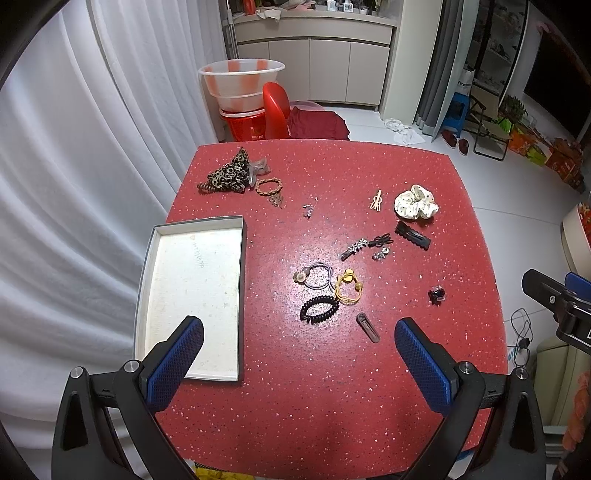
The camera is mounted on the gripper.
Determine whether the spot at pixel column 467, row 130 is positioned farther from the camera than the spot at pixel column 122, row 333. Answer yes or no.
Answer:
yes
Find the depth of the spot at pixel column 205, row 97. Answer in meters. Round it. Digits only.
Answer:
0.88
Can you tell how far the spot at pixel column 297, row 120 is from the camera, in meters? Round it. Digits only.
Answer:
1.00
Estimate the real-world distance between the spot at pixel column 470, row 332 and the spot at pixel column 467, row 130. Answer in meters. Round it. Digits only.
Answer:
2.25
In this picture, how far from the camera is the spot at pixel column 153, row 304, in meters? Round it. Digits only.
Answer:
0.37
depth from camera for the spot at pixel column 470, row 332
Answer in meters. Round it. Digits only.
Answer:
0.32
